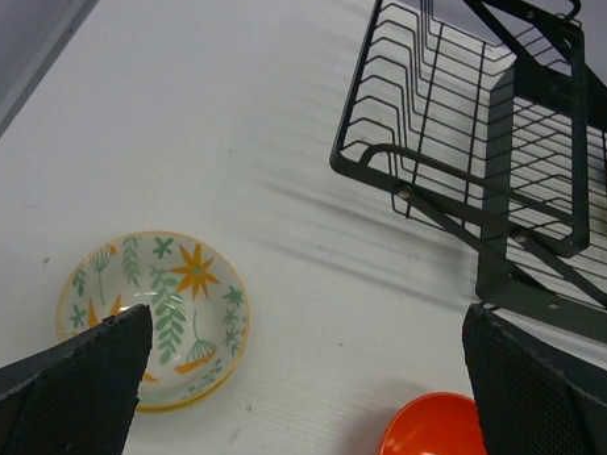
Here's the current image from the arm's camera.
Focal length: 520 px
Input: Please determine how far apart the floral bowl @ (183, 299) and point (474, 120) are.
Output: 38.0 centimeters.
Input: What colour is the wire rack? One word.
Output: Black
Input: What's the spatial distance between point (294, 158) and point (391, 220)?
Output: 11.1 centimeters.
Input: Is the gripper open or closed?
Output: The gripper is open.
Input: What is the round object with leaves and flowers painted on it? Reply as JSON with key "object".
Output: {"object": "bowl"}
